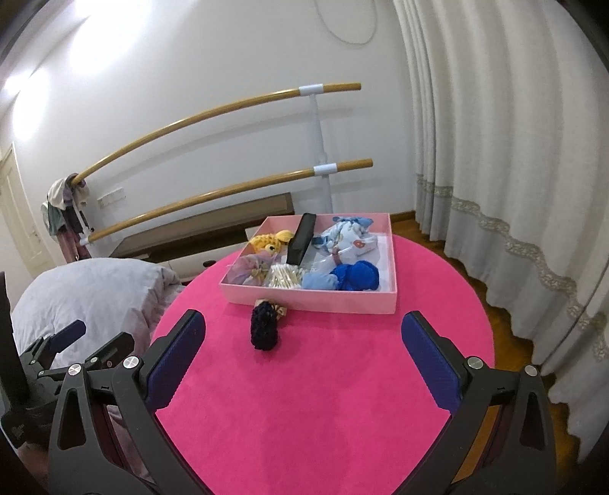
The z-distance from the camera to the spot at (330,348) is 29.4 centimetres.
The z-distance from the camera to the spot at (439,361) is 6.9 centimetres.
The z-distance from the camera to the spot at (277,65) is 113.8 centimetres.
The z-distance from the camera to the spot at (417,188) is 160.7 centimetres.
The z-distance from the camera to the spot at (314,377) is 26.1 centimetres.
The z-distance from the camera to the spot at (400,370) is 24.3 centimetres.
